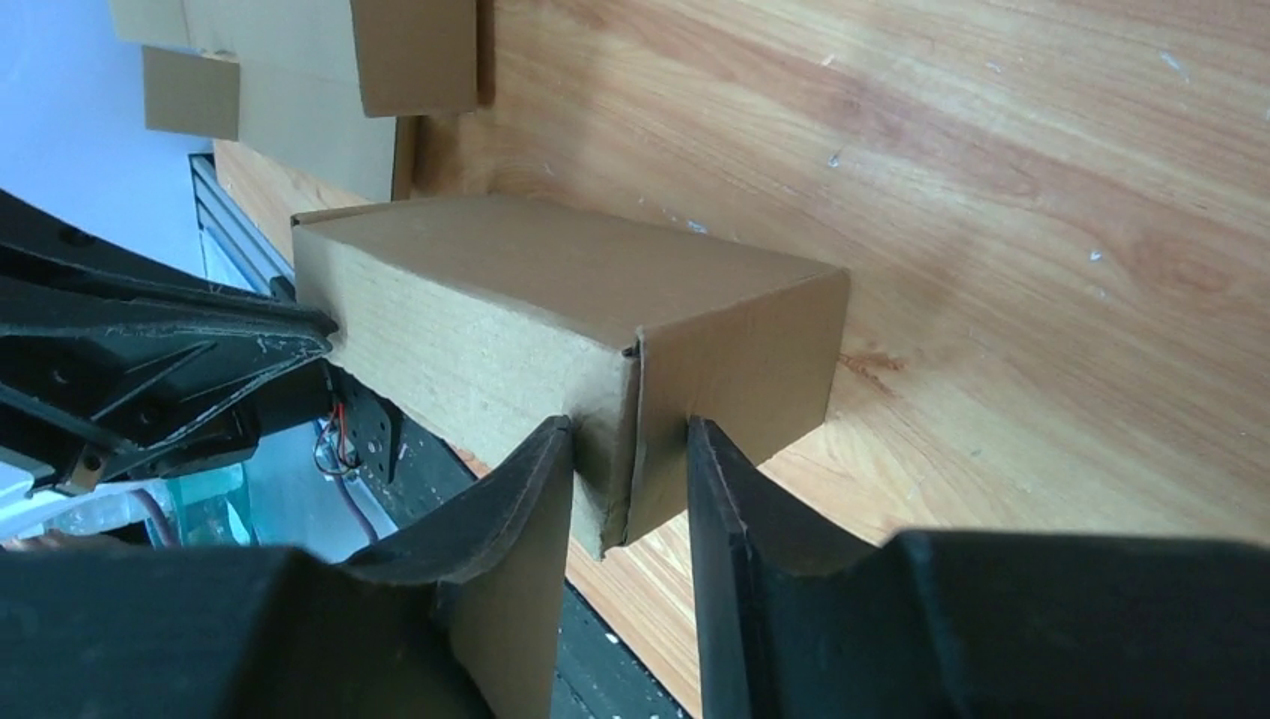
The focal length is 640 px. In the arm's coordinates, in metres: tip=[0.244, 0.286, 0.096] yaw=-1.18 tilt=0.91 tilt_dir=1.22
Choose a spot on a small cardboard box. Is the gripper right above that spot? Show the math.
Small cardboard box: pixel (526, 310)
Going straight down, the gripper lands at: (794, 349)
Offset right in the picture ≈ -0.020 m
Offset up in the picture ≈ 0.028 m
Picture right, in the arm's axes = (cos(yaw), sin(yaw)) = (cos(-1.18), sin(-1.18)) = (0.381, -0.925)
Picture up, in the arm's axes = (-sin(yaw), cos(yaw)) = (0.925, 0.381)
Move = offset right × picture right + offset up × picture up = -0.020 × (0.381, -0.925) + 0.028 × (0.925, 0.381) = (0.018, 0.029) m
New position = tip + move = (0.244, 0.286) + (0.018, 0.029) = (0.262, 0.315) m
Length of the move = √(0.018² + 0.029²) = 0.034 m
Lined up (within 0.02 m)? 0.034 ≥ 0.02, so no
